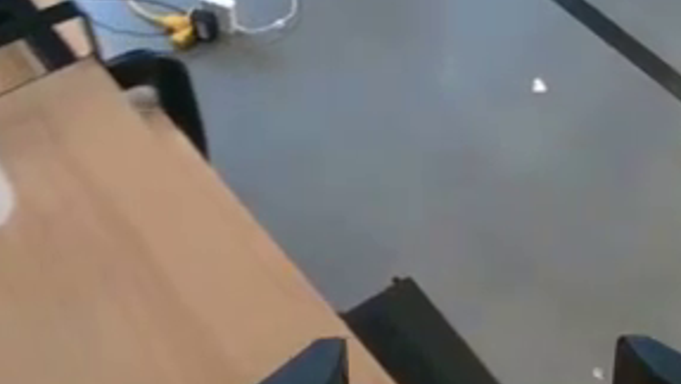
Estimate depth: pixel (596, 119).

5.7 feet

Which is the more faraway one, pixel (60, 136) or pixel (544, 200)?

Pixel (544, 200)

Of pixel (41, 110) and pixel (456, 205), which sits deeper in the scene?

Pixel (456, 205)

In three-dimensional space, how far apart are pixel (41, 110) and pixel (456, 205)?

4.2 feet

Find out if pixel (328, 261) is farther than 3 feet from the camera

Yes

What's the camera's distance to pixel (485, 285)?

4.8 feet

